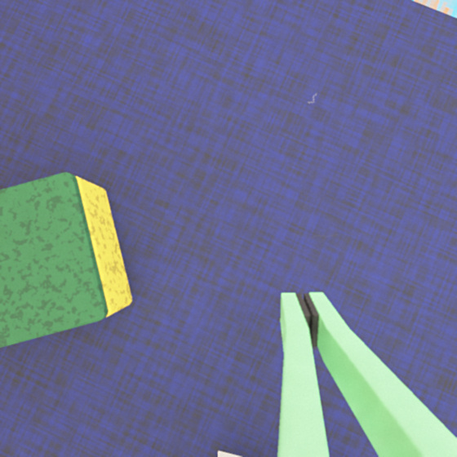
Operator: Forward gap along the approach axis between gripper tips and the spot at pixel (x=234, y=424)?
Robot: 0.8 cm
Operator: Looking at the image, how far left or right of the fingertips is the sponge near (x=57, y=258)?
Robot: 10.6 cm left
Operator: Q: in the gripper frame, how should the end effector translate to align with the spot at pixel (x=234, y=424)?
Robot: 2.9 cm left and 7.6 cm down
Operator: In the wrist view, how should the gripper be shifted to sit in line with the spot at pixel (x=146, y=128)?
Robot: 8.0 cm left and 7.6 cm up
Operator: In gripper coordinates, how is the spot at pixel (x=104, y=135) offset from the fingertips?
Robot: 10.4 cm left, 7.2 cm up and 6.3 cm forward
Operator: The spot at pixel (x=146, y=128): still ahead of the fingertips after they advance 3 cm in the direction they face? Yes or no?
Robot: Yes
